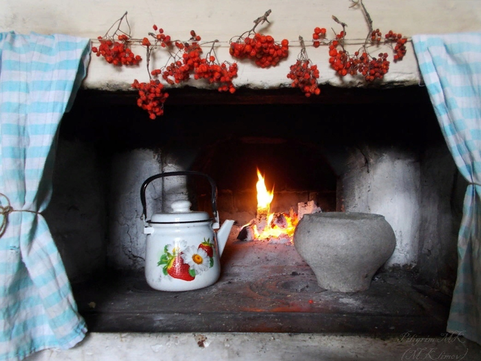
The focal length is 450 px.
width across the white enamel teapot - 173 millimetres
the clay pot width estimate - 210 millimetres
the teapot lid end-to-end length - 122 millimetres
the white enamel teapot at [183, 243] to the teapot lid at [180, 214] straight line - 64 millimetres
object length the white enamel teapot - 263 millimetres
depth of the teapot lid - 981 millimetres
